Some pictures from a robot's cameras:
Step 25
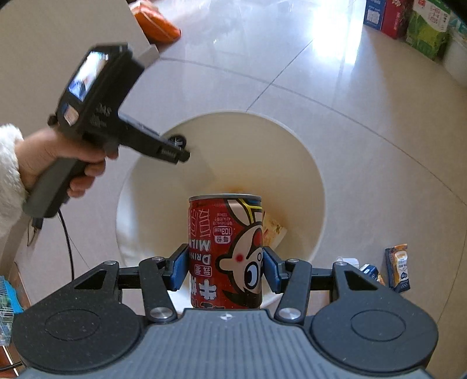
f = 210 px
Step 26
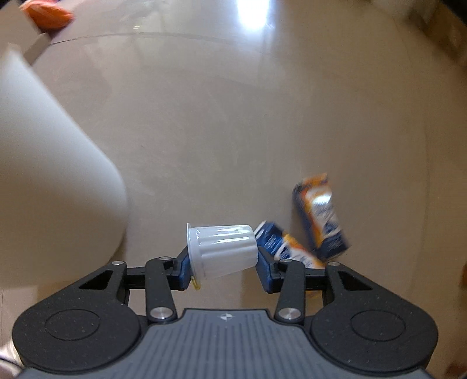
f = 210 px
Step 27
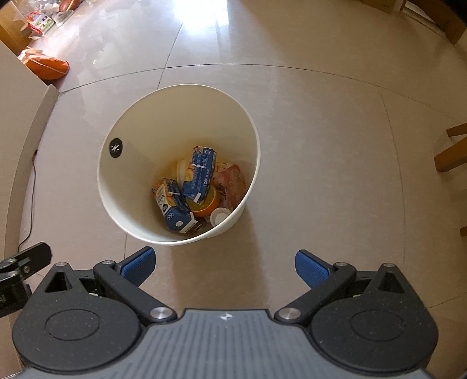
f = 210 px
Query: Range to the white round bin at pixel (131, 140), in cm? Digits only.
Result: 30.0
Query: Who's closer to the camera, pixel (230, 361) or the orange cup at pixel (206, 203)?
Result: pixel (230, 361)
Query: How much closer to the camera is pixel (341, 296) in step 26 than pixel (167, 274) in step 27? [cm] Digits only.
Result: 39.9
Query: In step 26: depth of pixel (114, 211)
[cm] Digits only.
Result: 25.5
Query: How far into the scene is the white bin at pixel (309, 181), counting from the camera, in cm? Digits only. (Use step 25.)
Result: 22.5
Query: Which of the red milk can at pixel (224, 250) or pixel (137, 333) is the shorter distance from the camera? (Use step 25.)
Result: pixel (137, 333)
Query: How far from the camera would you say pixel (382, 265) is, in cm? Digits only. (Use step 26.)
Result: 26.9
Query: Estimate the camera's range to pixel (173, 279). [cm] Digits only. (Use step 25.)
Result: 9.4
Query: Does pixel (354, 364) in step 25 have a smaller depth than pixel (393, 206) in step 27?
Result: Yes
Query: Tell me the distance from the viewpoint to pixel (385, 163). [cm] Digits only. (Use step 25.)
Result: 45.3
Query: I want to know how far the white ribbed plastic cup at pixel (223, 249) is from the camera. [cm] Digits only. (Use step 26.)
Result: 12.0
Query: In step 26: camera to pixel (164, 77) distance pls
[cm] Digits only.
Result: 37.0
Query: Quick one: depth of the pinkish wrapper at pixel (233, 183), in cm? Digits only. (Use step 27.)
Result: 38.4
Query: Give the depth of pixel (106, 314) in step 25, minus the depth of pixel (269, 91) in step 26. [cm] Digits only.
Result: -30.1
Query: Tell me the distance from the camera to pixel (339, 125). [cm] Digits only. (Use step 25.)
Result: 51.4
